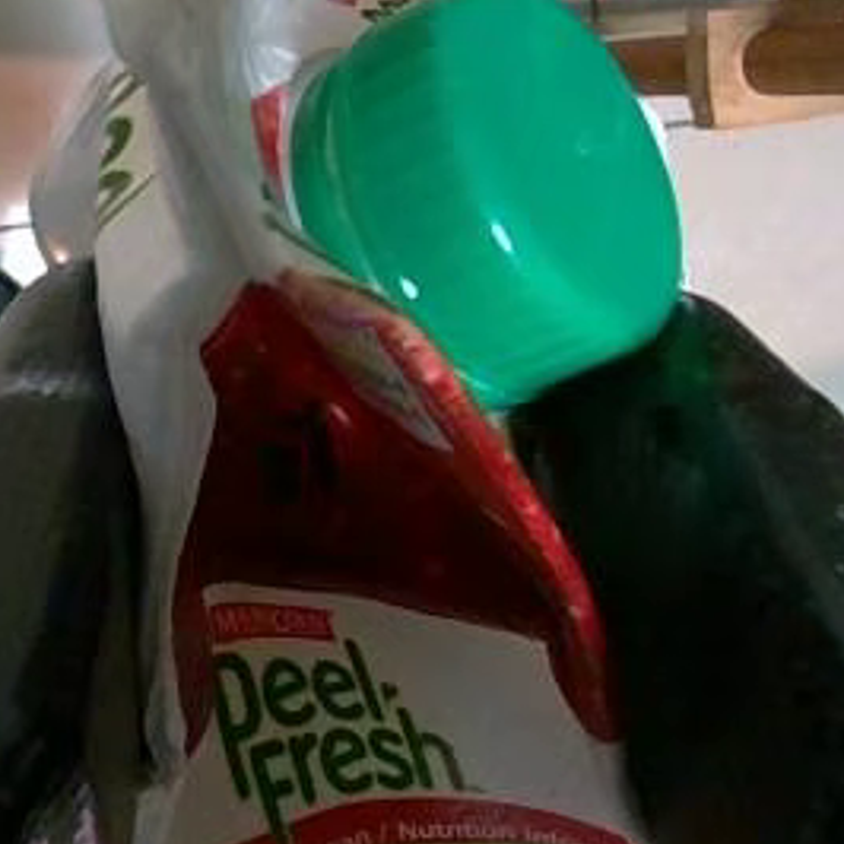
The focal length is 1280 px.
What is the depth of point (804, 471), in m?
0.07
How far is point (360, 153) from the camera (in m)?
0.07
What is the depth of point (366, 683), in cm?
9.0
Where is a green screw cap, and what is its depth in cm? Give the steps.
Pixel: (480, 169)
Endpoints: (396, 17), (573, 371)
Size in pixels = √((573 - 396)² + (371 - 17)²) = 396 px
Physical size ≈ 2.3 cm
Distance = focal length × physical size / size in pixels = 1280 × 2.3 / 396 = 7.4 cm
